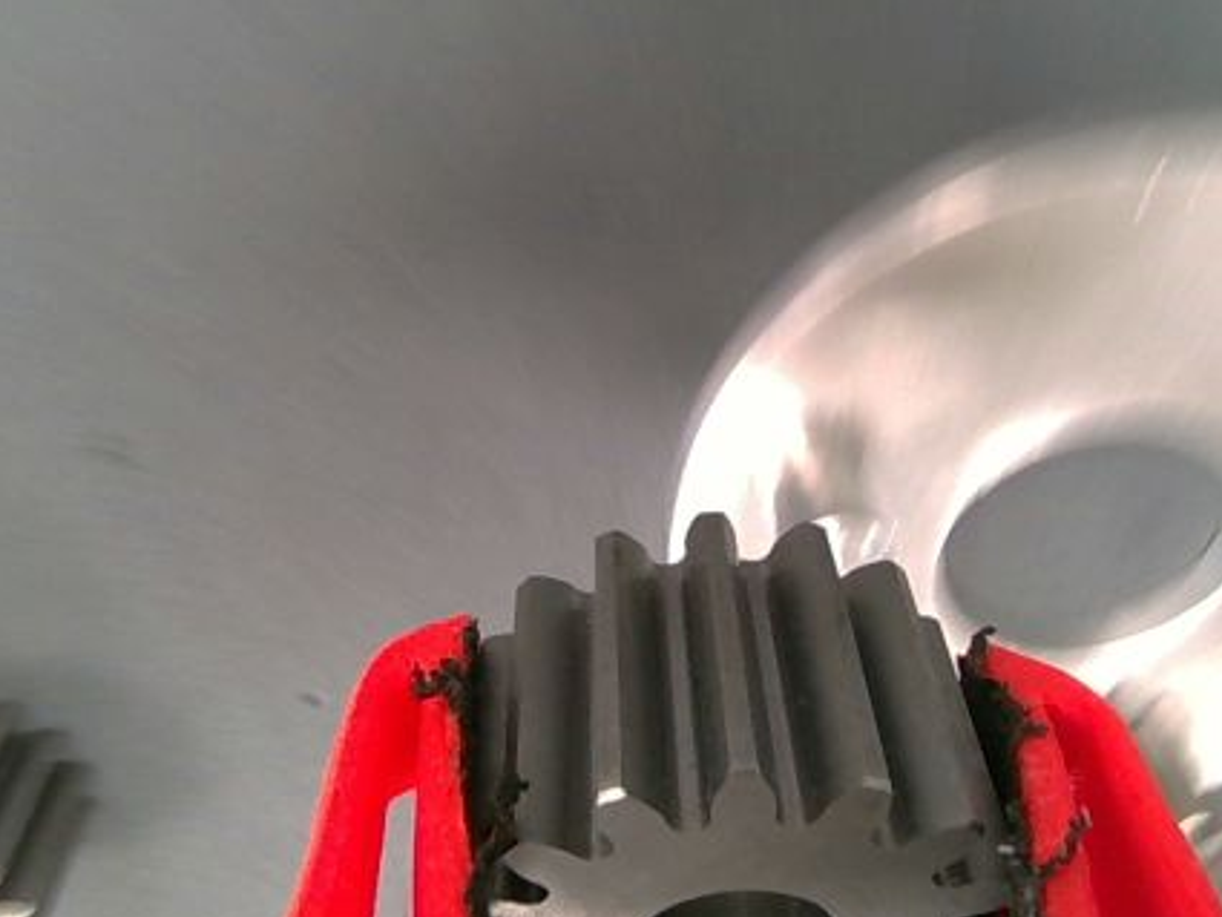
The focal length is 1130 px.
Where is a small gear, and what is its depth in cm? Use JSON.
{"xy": [731, 763], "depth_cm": 7.2}
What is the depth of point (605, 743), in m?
0.08
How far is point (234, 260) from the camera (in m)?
0.15
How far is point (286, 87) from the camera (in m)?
0.14
